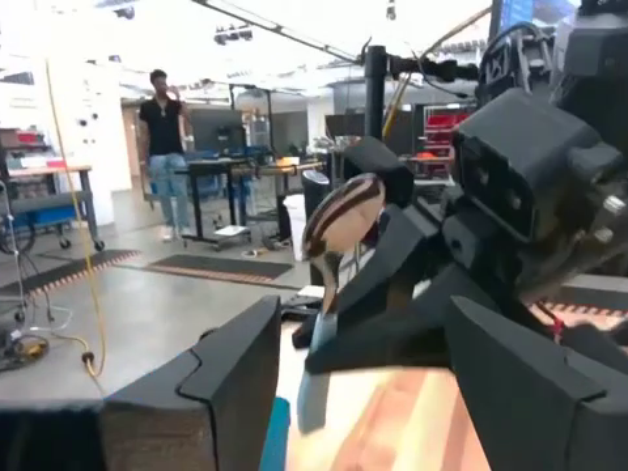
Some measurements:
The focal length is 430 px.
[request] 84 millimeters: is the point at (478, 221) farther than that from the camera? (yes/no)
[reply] yes
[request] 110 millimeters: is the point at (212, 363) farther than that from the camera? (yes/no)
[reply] no
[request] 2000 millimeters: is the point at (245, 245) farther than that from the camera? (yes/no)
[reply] yes
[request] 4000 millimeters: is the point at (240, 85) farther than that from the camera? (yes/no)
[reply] yes
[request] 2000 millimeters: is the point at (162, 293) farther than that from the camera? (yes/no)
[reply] yes
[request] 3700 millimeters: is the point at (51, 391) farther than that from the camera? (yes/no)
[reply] no
